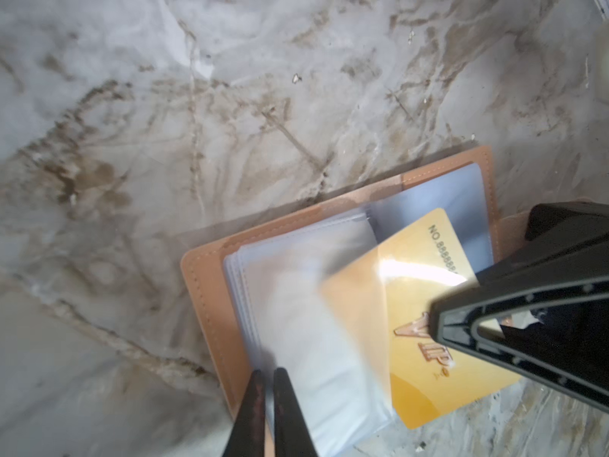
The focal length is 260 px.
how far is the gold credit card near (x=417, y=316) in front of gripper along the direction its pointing 1.8 centimetres
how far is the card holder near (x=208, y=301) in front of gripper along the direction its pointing 1.2 centimetres
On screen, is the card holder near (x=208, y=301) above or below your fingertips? above
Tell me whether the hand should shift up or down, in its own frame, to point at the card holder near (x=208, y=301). up
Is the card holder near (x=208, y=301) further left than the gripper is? yes
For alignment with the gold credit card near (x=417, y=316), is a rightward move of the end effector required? yes
